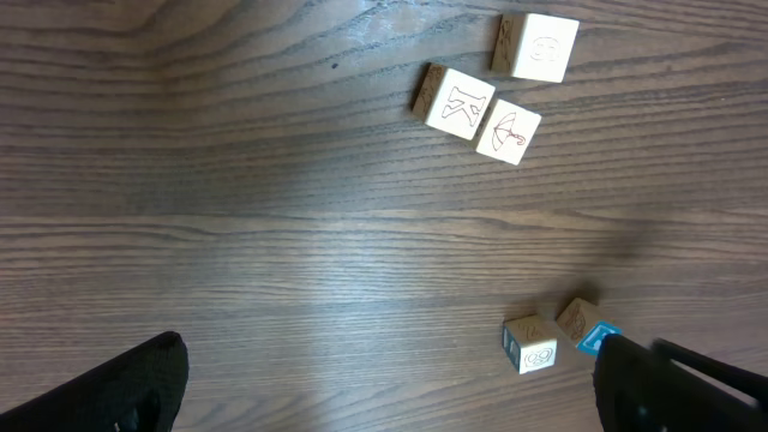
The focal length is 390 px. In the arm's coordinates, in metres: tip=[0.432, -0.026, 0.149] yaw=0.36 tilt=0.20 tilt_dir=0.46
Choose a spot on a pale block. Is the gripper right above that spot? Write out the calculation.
Pale block: pixel (451, 103)
Where the gripper would land: (333, 164)
Offset right in the image ~ 0.060 m
Offset up in the image ~ 0.039 m
Image right, in the arm's axes = (cos(yaw), sin(yaw)) = (cos(0.36), sin(0.36)) = (0.936, 0.352)
Image up, in the arm's axes = (-sin(yaw), cos(yaw)) = (-0.352, 0.936)
Move = offset right * image right + offset up * image up = 0.060 * (0.936, 0.352) + 0.039 * (-0.352, 0.936) = (0.042, 0.058) m
Goal = tip + move = (0.432, -0.026) + (0.042, 0.058) = (0.474, 0.032) m
Length of the move = sqrt(0.042**2 + 0.058**2) = 0.072 m
Lined up (within 0.02 m)? 0.072 >= 0.02, so no
